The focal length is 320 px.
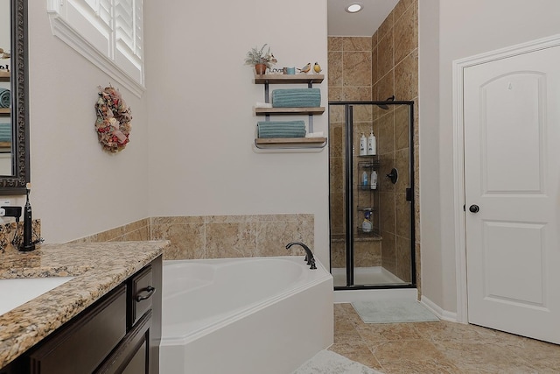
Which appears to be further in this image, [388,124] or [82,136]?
[388,124]

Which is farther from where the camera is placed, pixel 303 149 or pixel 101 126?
pixel 303 149

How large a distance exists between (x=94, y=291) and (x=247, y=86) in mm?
2318

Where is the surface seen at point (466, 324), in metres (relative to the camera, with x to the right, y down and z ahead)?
(1.49, 1.09, 2.55)

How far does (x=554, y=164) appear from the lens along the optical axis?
2213 millimetres

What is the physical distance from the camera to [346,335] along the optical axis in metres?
2.39

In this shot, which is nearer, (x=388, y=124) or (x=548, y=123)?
(x=548, y=123)

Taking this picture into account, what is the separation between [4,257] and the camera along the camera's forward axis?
1.06m

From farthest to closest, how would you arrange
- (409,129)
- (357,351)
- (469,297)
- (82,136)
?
(409,129) > (469,297) > (357,351) > (82,136)

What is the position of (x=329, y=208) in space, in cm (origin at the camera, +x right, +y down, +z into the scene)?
(46, 20, 300)

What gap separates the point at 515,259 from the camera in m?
2.37

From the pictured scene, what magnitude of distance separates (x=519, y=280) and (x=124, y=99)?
314 centimetres

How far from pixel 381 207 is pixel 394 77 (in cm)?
143

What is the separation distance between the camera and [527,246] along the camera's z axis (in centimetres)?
233

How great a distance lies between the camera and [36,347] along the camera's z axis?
1.83ft

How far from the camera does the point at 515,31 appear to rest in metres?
2.34

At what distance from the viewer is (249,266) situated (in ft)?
8.52

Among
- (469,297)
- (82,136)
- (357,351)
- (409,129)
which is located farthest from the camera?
(409,129)

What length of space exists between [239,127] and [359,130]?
1.18 metres

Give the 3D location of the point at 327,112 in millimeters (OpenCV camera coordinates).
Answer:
(428, -668, 2875)

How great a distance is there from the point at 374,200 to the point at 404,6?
6.49ft

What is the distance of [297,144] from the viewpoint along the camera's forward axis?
8.98 ft

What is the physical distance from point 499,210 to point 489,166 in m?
0.34
